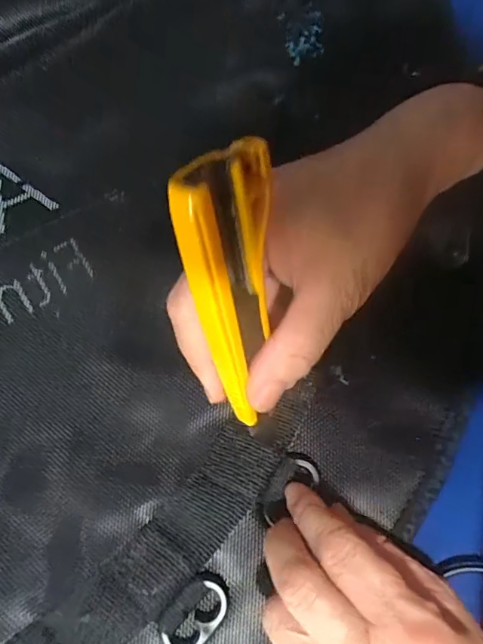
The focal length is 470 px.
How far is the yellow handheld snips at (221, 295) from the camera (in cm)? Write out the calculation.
Edges: (246, 137), (246, 426)
Physical size ≈ 11.5 cm
Size in pixels = 426 − 137 = 289 px
Distance = focal length × physical size / size in pixels = 470 × 11.5 / 289 = 18.7 cm
